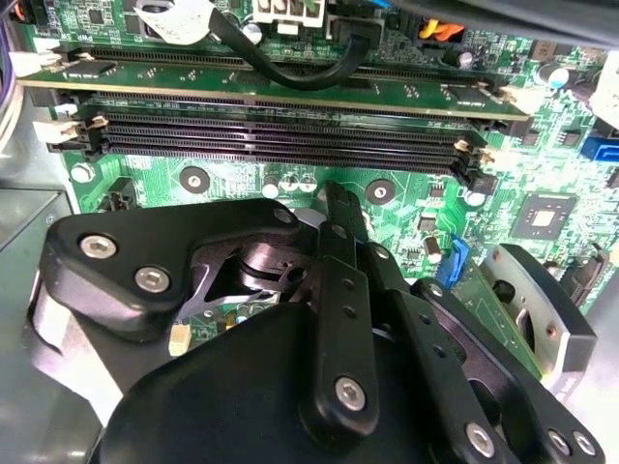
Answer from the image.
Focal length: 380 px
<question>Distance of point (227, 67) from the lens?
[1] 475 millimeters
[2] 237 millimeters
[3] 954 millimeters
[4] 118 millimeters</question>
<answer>4</answer>
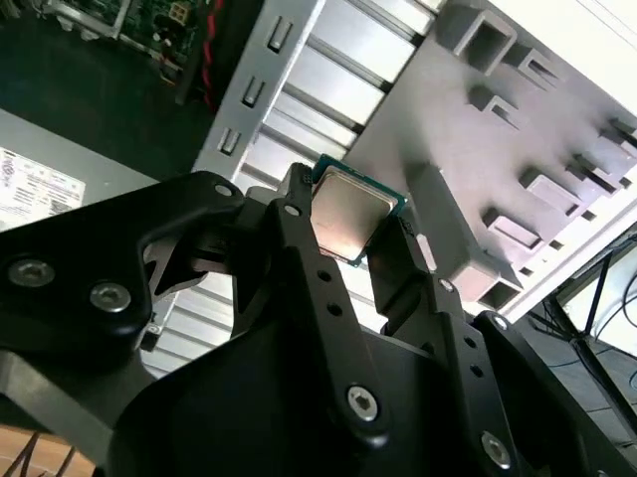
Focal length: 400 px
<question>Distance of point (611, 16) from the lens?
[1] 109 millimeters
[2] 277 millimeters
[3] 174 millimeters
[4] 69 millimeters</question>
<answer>2</answer>
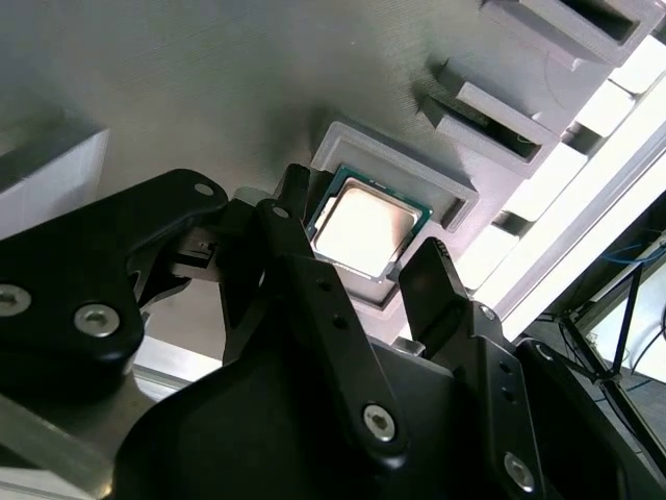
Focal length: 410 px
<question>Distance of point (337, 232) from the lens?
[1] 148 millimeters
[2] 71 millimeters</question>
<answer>1</answer>
